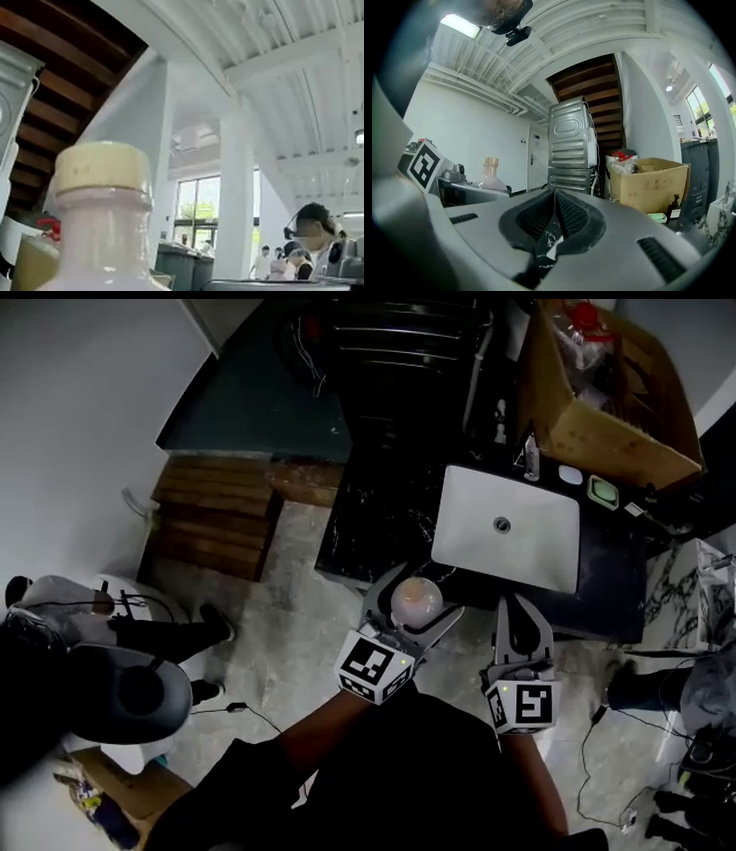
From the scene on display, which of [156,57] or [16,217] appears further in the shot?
[156,57]

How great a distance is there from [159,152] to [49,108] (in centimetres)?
113.5

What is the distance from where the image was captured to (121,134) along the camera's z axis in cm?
169.9

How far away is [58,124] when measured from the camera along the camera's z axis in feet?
5.68

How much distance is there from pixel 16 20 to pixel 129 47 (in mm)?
891

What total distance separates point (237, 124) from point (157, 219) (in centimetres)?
138.2

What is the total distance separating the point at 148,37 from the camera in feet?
5.13

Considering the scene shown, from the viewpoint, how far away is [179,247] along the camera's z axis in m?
1.40

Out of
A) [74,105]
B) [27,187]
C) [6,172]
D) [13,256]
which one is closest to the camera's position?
[6,172]

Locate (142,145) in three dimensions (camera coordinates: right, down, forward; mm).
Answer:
(-263, -5, 1468)

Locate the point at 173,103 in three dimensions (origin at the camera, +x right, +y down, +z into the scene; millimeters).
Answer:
(-55, -305, 1617)

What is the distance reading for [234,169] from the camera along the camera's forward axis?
6.582 feet

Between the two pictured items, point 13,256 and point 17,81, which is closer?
point 17,81

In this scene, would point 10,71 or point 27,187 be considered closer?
point 10,71

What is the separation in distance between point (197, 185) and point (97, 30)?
3.76 metres

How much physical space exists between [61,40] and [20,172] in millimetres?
1411

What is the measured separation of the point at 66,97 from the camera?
64.53 inches

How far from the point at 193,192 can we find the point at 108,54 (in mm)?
3571

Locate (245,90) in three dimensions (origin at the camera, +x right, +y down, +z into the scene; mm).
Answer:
(664, -573, 2387)

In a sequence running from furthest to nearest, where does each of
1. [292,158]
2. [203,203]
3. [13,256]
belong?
[203,203], [292,158], [13,256]

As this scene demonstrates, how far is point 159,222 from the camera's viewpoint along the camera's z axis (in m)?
1.18

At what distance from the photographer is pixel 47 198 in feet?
7.17

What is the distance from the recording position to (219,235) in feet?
5.76
